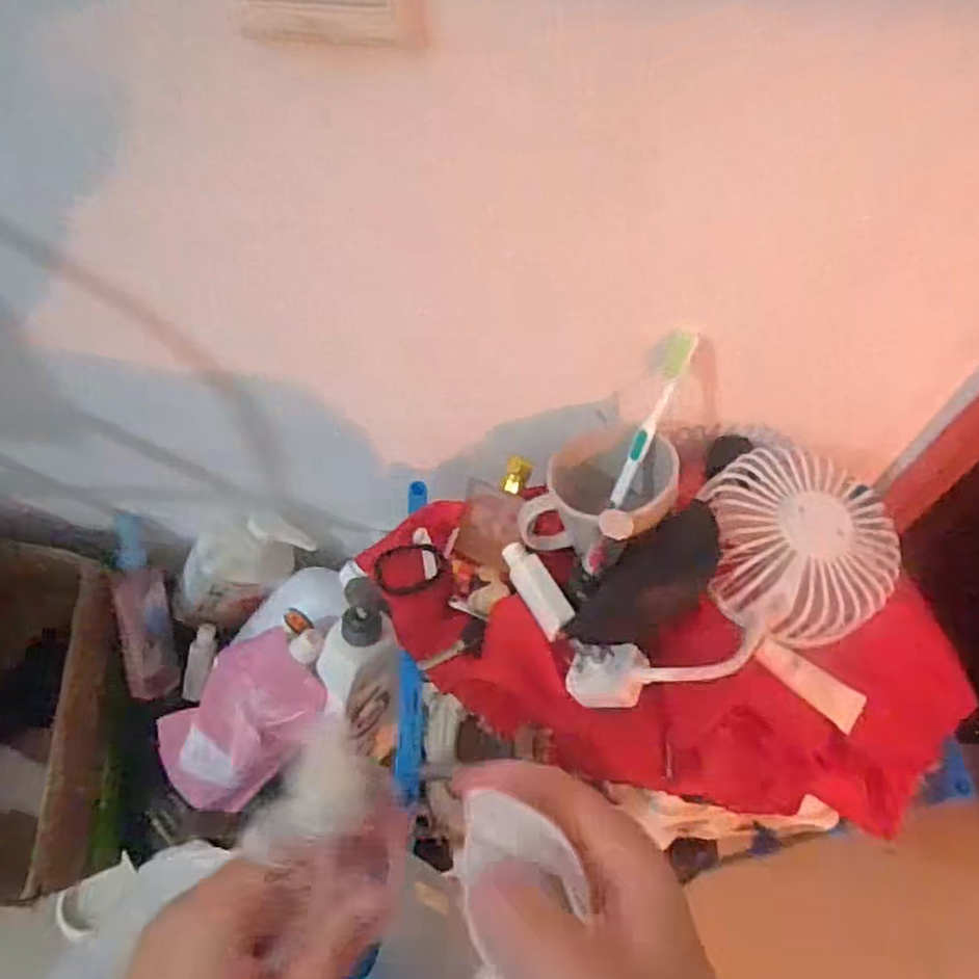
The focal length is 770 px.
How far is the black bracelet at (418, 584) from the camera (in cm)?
59.3
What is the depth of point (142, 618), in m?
0.777
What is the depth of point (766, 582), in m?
0.503
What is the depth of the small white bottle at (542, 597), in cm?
55.8
